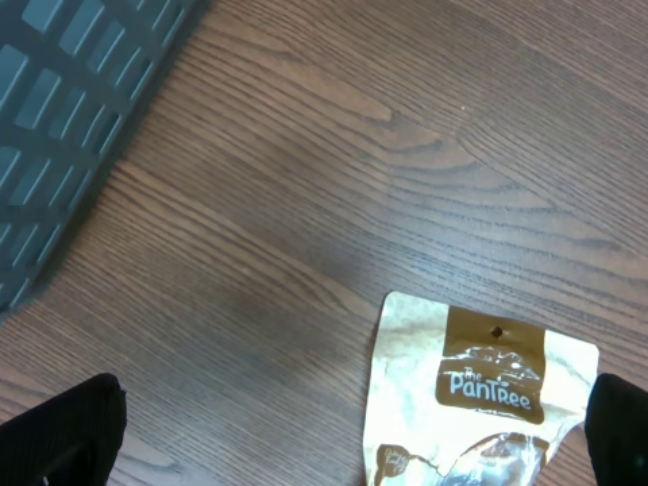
Q1. Is the target, the beige Pantree pouch, left or right of where the fingers are?
A1. Going by the photo, right.

Q2. Report the distance the beige Pantree pouch lies ahead of the fingertips along the gripper's heading. (in centimetres)
A2. Still 14.4 centimeters.

